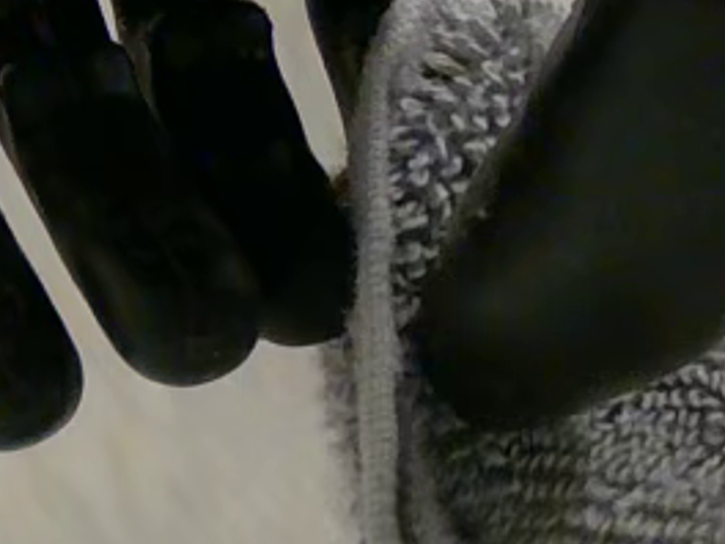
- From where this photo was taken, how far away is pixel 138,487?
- 0.573 m.
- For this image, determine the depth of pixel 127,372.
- 0.571 m.
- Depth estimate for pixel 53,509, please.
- 0.556 m.
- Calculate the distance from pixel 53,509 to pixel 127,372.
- 0.083 m.
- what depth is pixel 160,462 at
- 0.577 m.
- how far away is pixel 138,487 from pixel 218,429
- 0.054 m.
